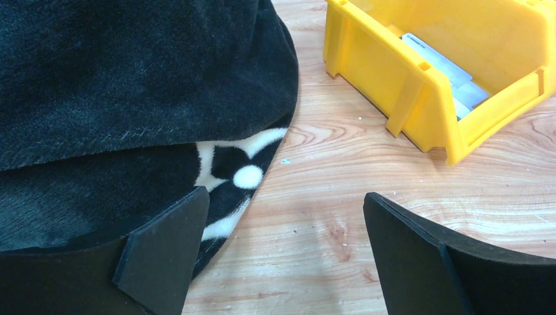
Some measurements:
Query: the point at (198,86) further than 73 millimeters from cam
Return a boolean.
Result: True
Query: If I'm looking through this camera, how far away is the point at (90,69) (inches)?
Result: 4.6 inches.
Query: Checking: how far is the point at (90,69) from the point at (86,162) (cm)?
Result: 4.2 centimeters.
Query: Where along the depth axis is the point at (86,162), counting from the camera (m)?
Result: 0.129 meters.
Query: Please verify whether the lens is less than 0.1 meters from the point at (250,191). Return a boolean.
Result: False
